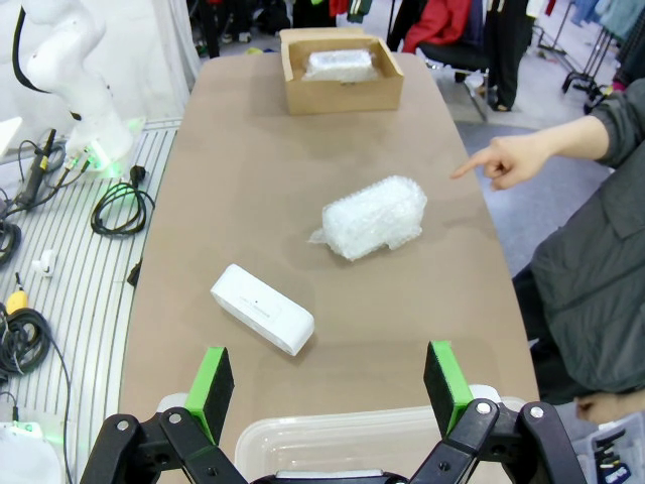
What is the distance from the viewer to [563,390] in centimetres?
63.9

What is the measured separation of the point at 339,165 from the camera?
0.664 metres

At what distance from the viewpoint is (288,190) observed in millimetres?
631

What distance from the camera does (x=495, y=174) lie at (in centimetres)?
51.9

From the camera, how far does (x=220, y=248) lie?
568 millimetres

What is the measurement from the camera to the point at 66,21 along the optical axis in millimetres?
484

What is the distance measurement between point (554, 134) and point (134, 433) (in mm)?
602

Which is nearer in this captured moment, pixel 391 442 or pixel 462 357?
pixel 391 442

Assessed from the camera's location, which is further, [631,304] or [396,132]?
[396,132]

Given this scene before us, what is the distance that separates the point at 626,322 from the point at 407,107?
624 millimetres

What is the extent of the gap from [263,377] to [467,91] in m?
2.611

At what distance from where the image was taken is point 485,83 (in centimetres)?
233.9

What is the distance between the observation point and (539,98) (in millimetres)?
2457

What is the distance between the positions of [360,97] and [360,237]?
14.74 inches

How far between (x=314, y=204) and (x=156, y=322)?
0.318 meters

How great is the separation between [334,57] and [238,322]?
62.5 cm

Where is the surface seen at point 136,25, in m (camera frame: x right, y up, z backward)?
(-0.937, 1.126, -1.431)

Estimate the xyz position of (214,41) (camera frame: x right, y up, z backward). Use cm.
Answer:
(-67.8, 129.5, -196.5)

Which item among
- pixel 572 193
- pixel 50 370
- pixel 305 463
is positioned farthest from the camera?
pixel 572 193

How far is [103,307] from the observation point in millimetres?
646

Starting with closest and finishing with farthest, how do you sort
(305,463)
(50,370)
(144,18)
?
(305,463) → (50,370) → (144,18)

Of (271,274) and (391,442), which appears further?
(271,274)

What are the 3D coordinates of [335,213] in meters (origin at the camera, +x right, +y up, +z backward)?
(0.016, 0.051, -0.509)
